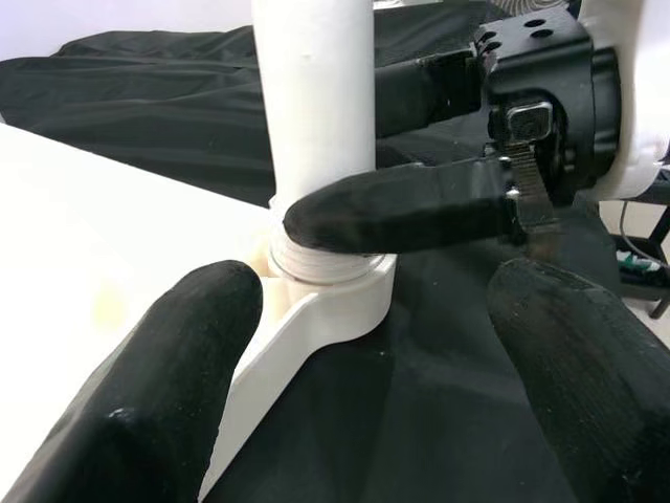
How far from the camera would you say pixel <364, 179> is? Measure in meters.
0.127
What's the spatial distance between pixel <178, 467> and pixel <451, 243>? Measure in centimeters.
8.8
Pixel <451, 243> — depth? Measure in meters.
0.121
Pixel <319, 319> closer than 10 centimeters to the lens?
Nope.
